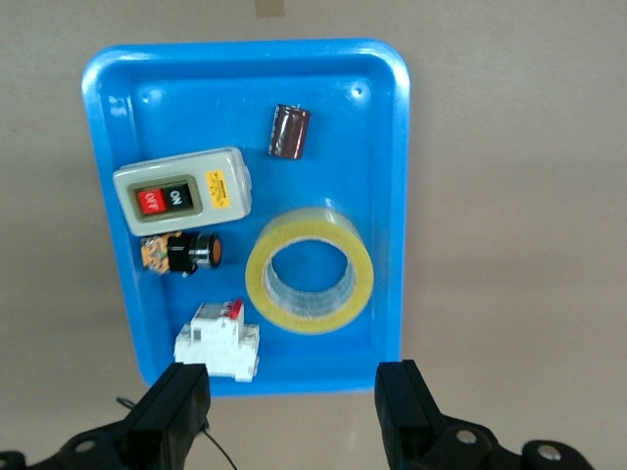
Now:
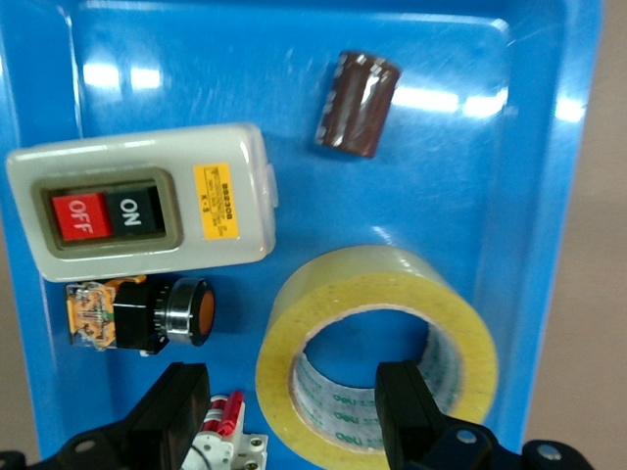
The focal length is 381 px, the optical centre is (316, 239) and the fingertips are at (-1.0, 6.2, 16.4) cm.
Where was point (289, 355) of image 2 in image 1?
[262, 266]
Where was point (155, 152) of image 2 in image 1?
[185, 166]
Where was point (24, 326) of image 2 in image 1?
[119, 263]
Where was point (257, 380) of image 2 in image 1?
[246, 282]
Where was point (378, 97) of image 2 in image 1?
[298, 129]
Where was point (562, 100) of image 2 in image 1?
[396, 123]
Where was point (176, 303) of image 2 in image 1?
[200, 246]
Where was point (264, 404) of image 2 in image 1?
[251, 295]
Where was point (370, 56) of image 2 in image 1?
[292, 107]
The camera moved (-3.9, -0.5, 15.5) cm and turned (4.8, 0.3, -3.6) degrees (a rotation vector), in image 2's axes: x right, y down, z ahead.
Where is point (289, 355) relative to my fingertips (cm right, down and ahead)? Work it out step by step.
Match in image 1: (262, 266)
Lens distortion: small
Without the rotation = (262, 266) rotated by (-4.8, -0.3, 3.6) degrees = (257, 295)
Shift in y = 295 - 355 = -60 px
Pixels from centre = 295 - 239 = 56 px
Depth = (focal length · move down - pixels from centre · move ahead) / shift = (381 · (-0.5) - 56 · 15.5) / (-60) = (-190.5 - 868) / (-60) = -1058.5 / (-60) = 17.6 cm
Right of the camera = (x - centre x) · depth / focal length = (289 - 316) · 17.6 / 381 = -1.2 cm
Down from the camera = (y - centre y) · depth / focal length = (355 - 239) · 17.6 / 381 = 5.4 cm
Offset = (right, down, depth) - fingertips = (-1.2, 5.4, 17.6) - (-1.0, 6.2, 16.4) = (-0.2, -0.8, 1.2) cm
Would closing now pinch that exact spot? maybe
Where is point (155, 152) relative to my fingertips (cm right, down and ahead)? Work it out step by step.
Match in image 1: (185, 166)
Lens distortion: small
Without the rotation = (185, 166) rotated by (-4.8, -0.3, 3.6) degrees = (188, 191)
Shift in y = 191 - 152 = 39 px
Pixels from centre = 191 - 239 = -48 px
Depth = (focal length · move down - pixels from centre · move ahead) / shift = (381 · (-0.5) - (-48) · 15.5) / 39 = (-190.5 - (-744)) / 39 = 553.5 / 39 = 14.2 cm
Right of the camera = (x - centre x) · depth / focal length = (155 - 316) · 14.2 / 381 = -6.0 cm
Down from the camera = (y - centre y) · depth / focal length = (152 - 239) · 14.2 / 381 = -3.2 cm
Offset = (right, down, depth) - fingertips = (-6.0, -3.2, 14.2) - (-1.0, 6.2, 16.4) = (-5.0, -9.4, -2.2) cm
Would closing now pinch that exact spot? no
